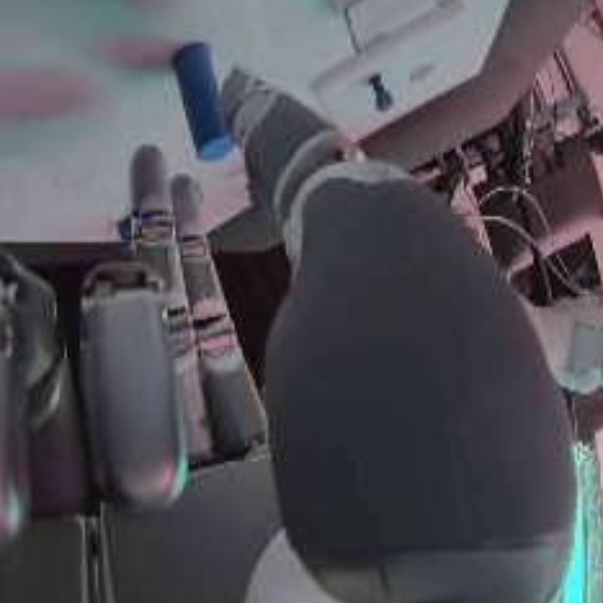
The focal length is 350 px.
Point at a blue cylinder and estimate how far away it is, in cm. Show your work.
Position in the image: (194, 63)
Edge pixels: (188, 44), (215, 157)
Size in pixels = √((215 − 188)² + (157 − 44)²) = 116 px
Physical size ≈ 4.1 cm
Depth = focal length × physical size / size in pixels = 350 × 4.1 / 116 = 12.4 cm
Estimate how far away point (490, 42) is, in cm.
26.5
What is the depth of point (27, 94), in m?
0.116
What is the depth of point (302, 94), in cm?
22.2
